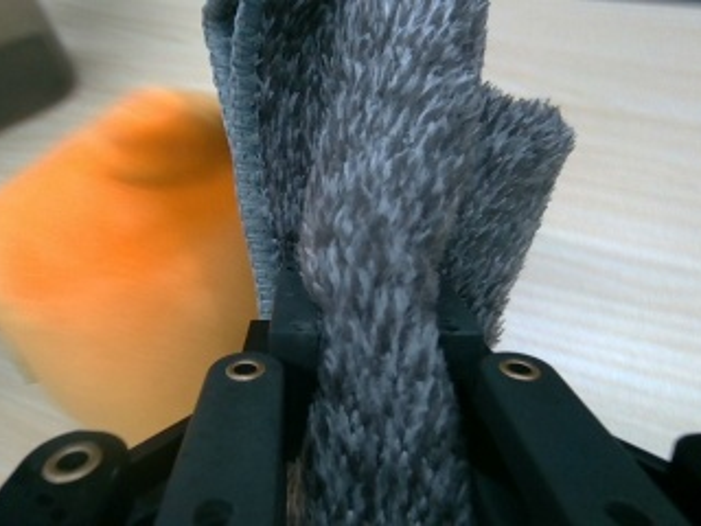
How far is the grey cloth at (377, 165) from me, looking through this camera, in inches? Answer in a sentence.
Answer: The camera is separated from the grey cloth at (377, 165) by 3.0 inches.
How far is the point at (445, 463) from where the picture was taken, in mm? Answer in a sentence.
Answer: The distance between the lens and the point at (445, 463) is 68 millimeters.
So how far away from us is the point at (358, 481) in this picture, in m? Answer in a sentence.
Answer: The camera sees the point at (358, 481) at a depth of 0.067 meters.
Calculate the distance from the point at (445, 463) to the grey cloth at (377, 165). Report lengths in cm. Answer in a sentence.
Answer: The point at (445, 463) and the grey cloth at (377, 165) are 4.6 centimeters apart.
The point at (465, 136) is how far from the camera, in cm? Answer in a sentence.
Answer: In camera coordinates, the point at (465, 136) has a depth of 8.0 centimeters.
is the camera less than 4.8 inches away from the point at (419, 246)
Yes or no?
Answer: Yes.
